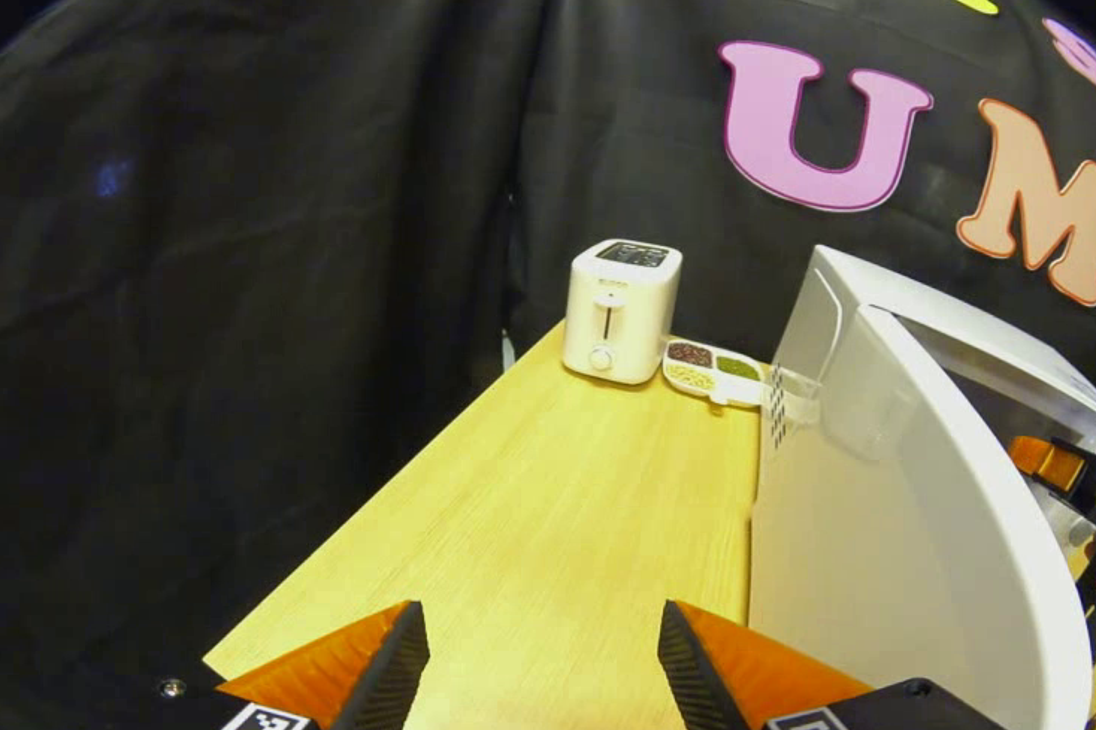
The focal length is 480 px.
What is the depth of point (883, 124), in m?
0.430
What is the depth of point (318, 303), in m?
0.445
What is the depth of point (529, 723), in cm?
22.6
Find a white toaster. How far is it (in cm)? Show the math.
Location: (621, 300)
Edge pixels: (568, 302), (672, 319)
Size in pixels = √((672 - 568)² + (319 - 302)²) = 105 px
Actual size ≈ 12.9 cm
Distance from the camera = focal length × actual size / size in pixels = 480 × 12.9 / 105 = 59.0 cm
